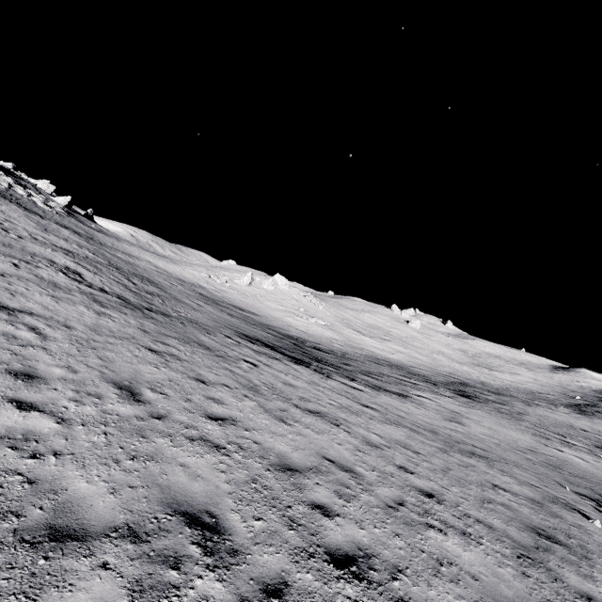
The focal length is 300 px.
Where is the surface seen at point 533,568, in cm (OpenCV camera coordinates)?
(492, 565, 636)

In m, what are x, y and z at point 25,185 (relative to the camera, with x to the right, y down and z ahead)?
(-39.30, -16.46, 43.00)

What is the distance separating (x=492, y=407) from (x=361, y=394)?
59.7ft

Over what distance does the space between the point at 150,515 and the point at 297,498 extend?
8.84ft

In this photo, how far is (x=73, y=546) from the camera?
3525 millimetres

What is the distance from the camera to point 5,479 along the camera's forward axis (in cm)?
400

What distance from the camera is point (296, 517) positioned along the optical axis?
5297mm

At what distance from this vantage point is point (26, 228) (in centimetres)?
2136

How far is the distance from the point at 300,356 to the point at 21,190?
132ft

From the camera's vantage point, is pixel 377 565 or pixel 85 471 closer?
pixel 85 471

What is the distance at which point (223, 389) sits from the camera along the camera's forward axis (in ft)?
30.9

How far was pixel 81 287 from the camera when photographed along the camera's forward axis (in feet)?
46.5

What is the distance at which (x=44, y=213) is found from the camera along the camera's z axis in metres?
32.4

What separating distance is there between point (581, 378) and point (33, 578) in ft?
355

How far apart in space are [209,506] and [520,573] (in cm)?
639

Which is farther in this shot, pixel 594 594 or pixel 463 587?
pixel 594 594

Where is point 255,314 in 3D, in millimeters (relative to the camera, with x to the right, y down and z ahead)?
(-5418, 1620, 35750)

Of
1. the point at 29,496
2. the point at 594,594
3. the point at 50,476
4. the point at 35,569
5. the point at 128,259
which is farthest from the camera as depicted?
the point at 128,259

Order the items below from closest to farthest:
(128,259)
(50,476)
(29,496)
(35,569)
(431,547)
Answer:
(35,569)
(29,496)
(50,476)
(431,547)
(128,259)

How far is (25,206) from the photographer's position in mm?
30516

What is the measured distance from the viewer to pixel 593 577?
6.85 metres

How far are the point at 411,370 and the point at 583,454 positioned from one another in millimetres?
16403

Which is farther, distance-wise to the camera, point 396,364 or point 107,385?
point 396,364
